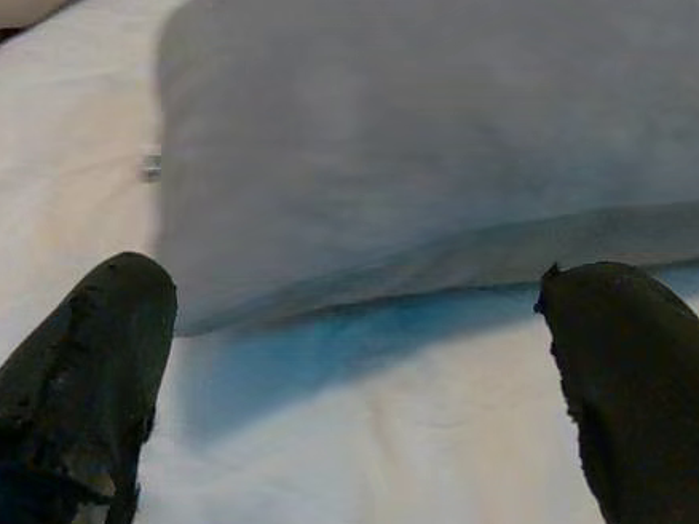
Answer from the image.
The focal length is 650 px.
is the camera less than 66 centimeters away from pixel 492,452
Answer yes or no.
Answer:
yes
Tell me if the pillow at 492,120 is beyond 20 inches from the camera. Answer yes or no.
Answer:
no
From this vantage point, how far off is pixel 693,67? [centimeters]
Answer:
28.2 centimeters or so.
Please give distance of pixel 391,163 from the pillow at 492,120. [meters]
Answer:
Estimated: 0.045 meters.
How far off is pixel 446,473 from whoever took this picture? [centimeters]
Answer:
Approximately 28.8 centimeters.
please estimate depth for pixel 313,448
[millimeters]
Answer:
294 millimeters, roughly.
